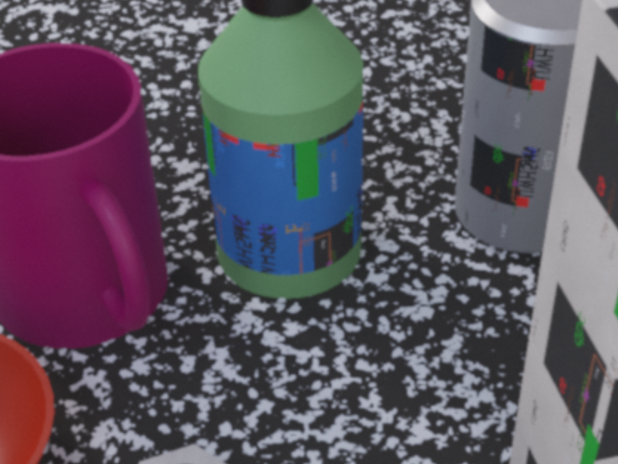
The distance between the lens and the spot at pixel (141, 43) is 27.6 inches.
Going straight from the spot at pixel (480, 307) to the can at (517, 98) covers 3.8 inches.
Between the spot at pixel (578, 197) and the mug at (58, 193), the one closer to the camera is the spot at pixel (578, 197).
